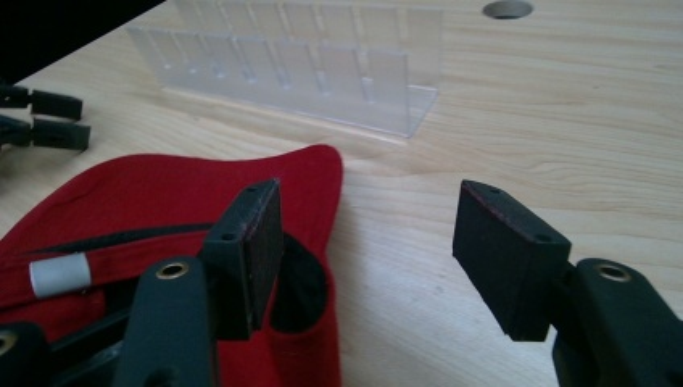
Judging from the image, how far is the point at <363, 334> from the point at <392, 268>, in metres? Round it.
0.04
Not the pixel distance, the real one: how far is the point at <393, 336> from the point at <229, 31>, in metres? Round it.
0.34
depth of the point at <377, 187> relative to the point at <31, 274>, how much more
Give it in metres. Round it.
0.07
